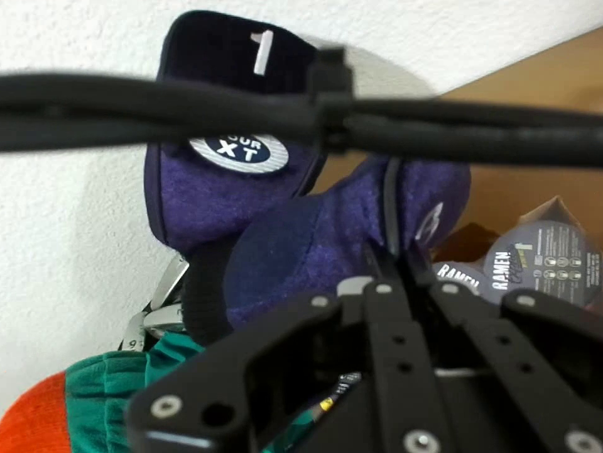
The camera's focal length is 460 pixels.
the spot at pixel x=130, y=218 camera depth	24.3 inches
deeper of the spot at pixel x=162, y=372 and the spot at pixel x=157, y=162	the spot at pixel x=162, y=372
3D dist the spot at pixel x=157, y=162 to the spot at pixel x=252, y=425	9.8 inches
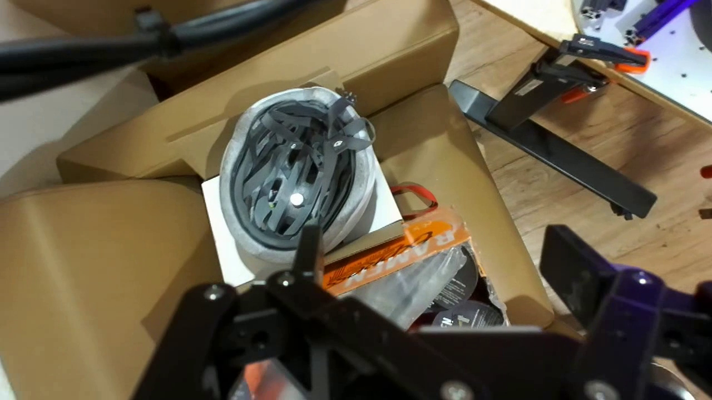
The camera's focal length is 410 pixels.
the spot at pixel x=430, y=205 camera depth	32.5 inches
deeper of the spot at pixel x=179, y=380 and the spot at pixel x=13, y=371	the spot at pixel x=13, y=371
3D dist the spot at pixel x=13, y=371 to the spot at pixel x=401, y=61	26.6 inches
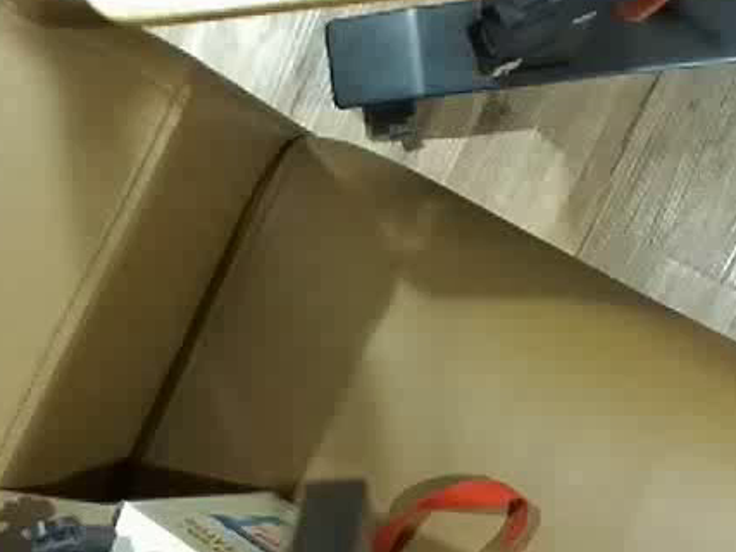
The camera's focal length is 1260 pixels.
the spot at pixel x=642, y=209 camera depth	50.2 inches
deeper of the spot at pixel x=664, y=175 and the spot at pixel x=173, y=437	the spot at pixel x=664, y=175
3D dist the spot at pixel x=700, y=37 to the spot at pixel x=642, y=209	7.2 inches
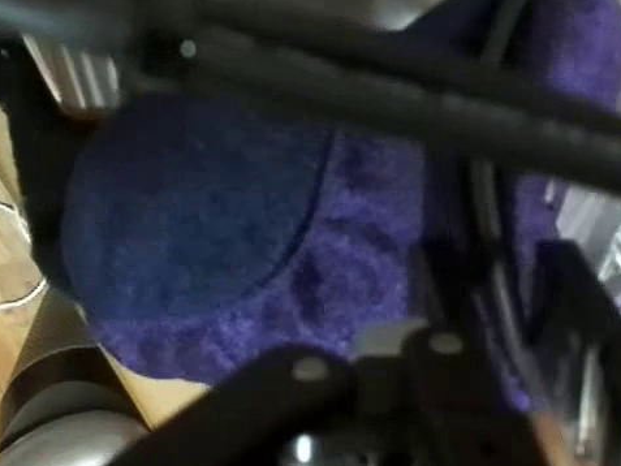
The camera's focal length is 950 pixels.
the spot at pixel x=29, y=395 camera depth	41.3 inches
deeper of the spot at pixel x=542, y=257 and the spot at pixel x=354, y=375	the spot at pixel x=542, y=257
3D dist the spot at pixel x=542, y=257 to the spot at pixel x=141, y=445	3.4 inches
